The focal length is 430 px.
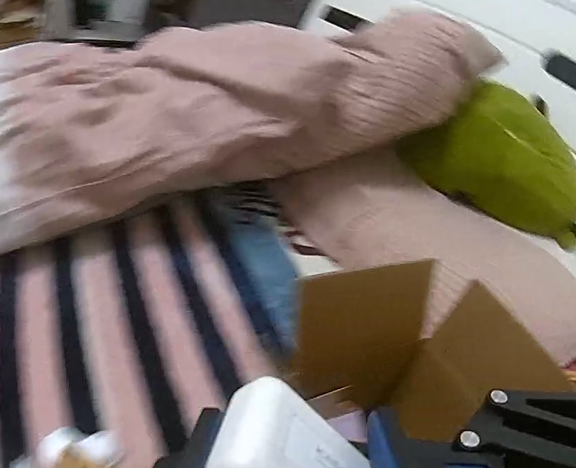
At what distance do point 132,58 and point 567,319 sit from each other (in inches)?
26.76

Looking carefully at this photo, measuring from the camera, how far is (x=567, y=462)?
103 mm

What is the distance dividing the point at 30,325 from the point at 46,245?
0.419 feet

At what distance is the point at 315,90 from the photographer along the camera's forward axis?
1.588 ft

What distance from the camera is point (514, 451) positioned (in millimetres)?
113

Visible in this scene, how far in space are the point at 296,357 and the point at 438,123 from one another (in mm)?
508

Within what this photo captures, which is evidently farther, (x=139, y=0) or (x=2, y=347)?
(x=139, y=0)

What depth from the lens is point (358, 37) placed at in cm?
59.7

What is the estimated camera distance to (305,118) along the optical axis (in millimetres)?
508

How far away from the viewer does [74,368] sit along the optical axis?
1.096 ft

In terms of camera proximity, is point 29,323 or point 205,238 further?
point 205,238

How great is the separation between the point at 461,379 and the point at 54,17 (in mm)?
1948

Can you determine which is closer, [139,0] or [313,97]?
[313,97]

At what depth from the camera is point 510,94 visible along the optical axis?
26.05 inches

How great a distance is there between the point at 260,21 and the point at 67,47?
869 mm

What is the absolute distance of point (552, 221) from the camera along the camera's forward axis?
593 millimetres

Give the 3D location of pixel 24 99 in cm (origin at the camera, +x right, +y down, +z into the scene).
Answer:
(-30.9, -17.3, 42.3)

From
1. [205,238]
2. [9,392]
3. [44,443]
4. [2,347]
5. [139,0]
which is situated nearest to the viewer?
[44,443]

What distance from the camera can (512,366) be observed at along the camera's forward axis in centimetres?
27.5

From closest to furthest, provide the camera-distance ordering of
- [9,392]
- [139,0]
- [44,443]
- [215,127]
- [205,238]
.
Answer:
1. [44,443]
2. [9,392]
3. [215,127]
4. [205,238]
5. [139,0]

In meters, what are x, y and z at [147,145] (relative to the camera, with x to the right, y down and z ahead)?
(-0.154, -0.102, 0.451)

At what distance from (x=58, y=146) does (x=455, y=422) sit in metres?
0.473

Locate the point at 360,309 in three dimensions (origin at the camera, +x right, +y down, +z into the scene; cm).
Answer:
(4.9, 5.1, 28.6)
